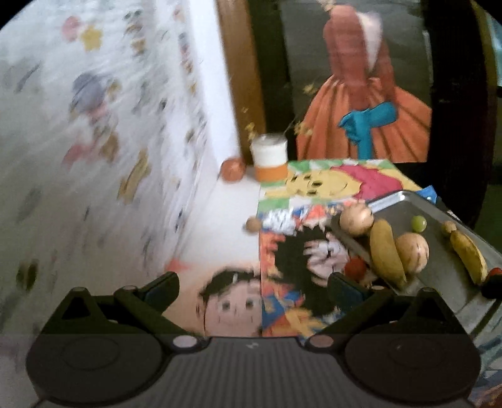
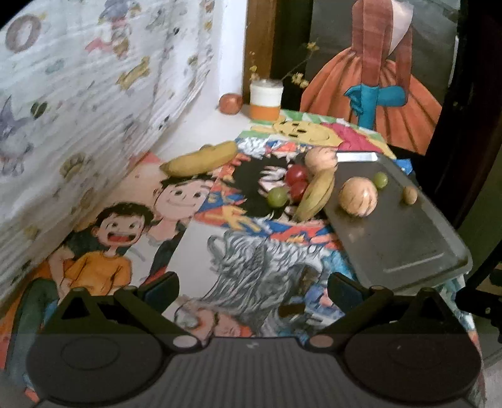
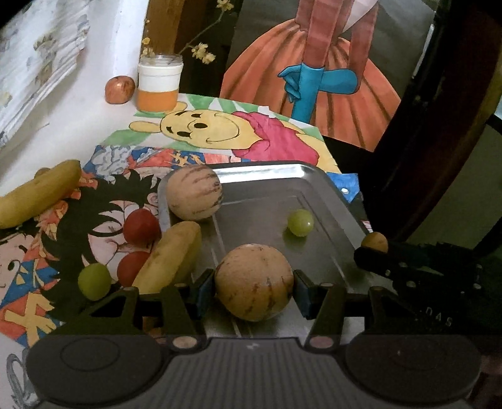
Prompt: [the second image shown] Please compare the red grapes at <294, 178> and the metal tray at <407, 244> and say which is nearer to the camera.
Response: The metal tray

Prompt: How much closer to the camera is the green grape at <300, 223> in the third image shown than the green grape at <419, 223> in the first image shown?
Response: 81mm

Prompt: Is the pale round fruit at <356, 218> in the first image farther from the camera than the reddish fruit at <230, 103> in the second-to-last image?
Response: No

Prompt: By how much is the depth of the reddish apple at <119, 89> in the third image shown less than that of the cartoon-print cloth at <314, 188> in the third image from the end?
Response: 151mm

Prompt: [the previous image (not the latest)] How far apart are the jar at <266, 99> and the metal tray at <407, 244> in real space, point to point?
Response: 451mm

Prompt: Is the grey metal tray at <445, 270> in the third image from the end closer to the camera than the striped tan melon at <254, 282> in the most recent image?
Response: No

